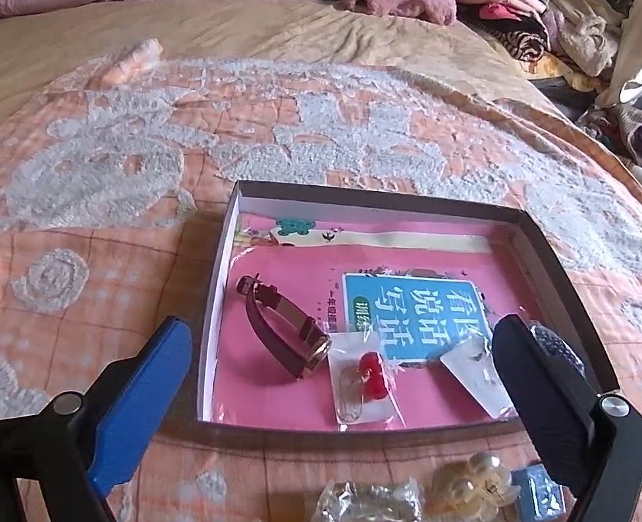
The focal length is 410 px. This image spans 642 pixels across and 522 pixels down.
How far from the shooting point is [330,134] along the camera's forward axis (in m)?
0.515

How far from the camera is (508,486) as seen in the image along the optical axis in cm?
21.0

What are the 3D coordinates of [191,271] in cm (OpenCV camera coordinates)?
(-10.5, 1.0, 31.7)

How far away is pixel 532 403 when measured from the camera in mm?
86

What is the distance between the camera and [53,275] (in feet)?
0.946

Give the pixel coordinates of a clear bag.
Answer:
[363, 503]

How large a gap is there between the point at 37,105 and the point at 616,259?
0.845 meters

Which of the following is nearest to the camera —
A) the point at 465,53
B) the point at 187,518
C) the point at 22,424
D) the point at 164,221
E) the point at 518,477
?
the point at 22,424

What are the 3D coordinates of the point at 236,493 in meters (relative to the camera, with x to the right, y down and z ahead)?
(-0.050, 0.138, 0.208)

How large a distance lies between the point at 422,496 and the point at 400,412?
2.41 inches

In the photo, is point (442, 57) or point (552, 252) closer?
point (552, 252)

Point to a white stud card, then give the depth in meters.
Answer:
(475,372), 0.278 meters

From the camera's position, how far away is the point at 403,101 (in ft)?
2.125

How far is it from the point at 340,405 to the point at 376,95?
1.761 ft

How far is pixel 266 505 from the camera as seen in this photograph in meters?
0.206

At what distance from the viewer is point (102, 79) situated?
0.528m

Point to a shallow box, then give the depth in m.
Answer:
(551, 256), 0.350 m

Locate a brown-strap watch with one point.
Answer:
(284, 325)

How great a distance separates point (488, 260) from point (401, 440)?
224 mm

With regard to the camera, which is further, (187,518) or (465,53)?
(465,53)

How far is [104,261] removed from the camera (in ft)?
1.000
